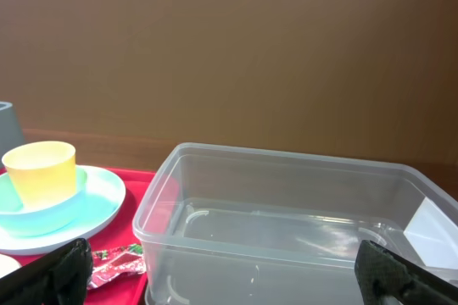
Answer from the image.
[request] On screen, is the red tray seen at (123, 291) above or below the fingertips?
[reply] Below.
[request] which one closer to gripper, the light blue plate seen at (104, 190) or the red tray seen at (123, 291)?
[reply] The red tray.
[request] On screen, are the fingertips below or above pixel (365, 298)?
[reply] Above.
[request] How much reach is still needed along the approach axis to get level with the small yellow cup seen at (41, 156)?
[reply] 245 mm.
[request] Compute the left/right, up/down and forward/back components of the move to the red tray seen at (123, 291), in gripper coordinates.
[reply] 100 mm left, then 168 mm down, then 116 mm forward.
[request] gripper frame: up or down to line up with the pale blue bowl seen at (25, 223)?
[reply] Down.
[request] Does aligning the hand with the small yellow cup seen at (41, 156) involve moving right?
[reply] No.
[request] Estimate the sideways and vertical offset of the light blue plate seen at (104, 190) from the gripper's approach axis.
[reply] 183 mm left, then 155 mm down.
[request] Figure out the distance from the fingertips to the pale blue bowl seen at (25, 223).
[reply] 305 mm.
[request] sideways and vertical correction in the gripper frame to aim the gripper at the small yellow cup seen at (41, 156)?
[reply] 238 mm left, then 81 mm down.
